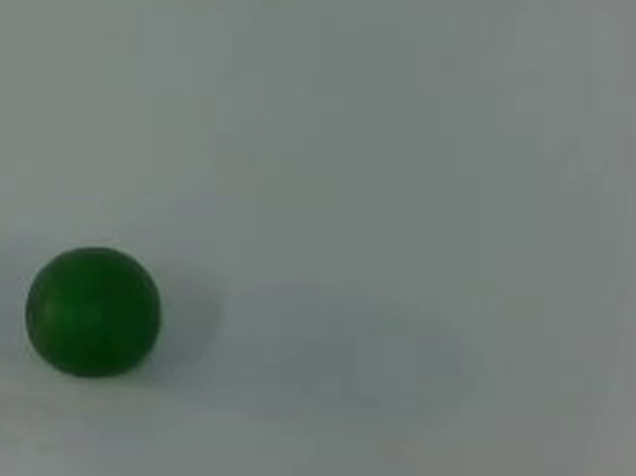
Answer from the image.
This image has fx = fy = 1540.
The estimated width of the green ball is 4 cm.
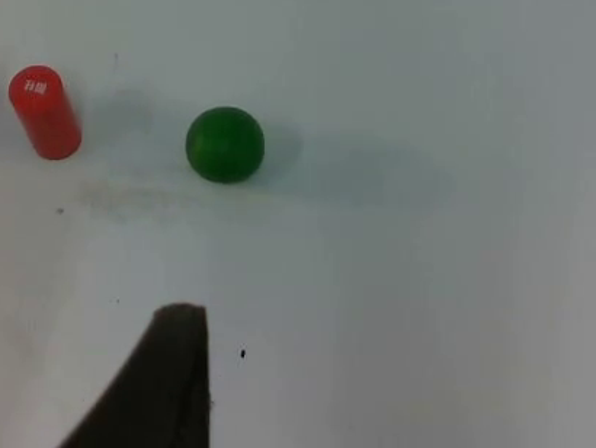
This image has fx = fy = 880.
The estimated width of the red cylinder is 3 cm.
